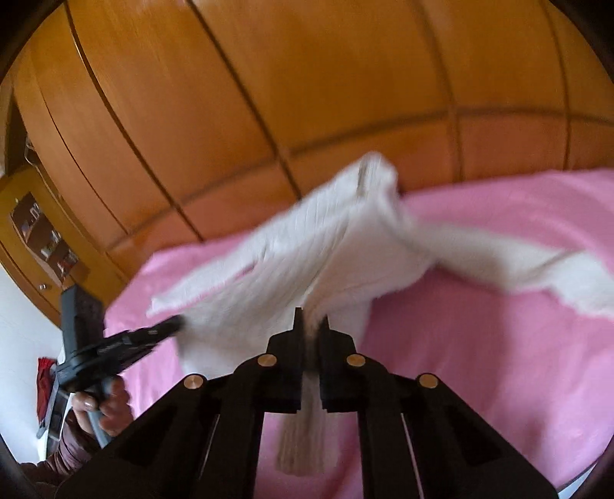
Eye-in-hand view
### Tell me the distance from the camera to the spot at (419, 198).
~0.464 m.

### How far is the spot at (427, 257) from me, looking through this camera?
~0.301 m.

### Which is closer: the spot at (216, 157), the spot at (396, 350)?
The spot at (396, 350).

